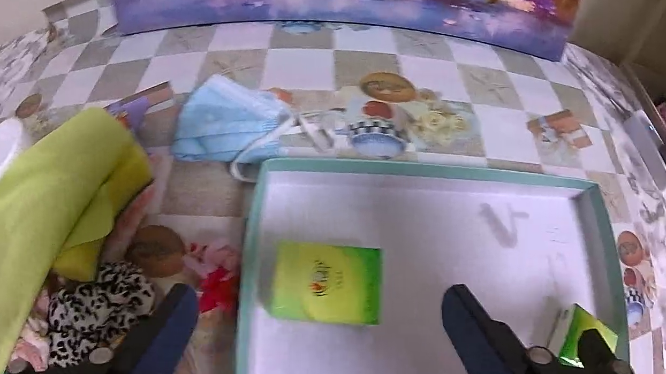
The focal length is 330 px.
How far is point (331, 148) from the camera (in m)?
0.25
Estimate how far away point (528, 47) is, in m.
0.33
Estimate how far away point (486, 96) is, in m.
0.29
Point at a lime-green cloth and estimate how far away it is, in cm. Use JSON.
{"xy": [50, 203], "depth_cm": 13.9}
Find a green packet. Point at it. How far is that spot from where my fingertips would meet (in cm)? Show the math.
Where the fingertips would meet: at (317, 283), depth ≈ 13.1 cm
Green packet: at (326, 283), depth ≈ 18.1 cm
Ahead = object depth - fingertip depth = 18.1 - 13.1 = 5.0 cm
Right of the fingertips ≈ 0.5 cm
Down from the fingertips ≈ 1.3 cm
Distance = √(ahead² + right² + down²) = √(5.0² + 0.5² + 1.3²) = 5.2 cm
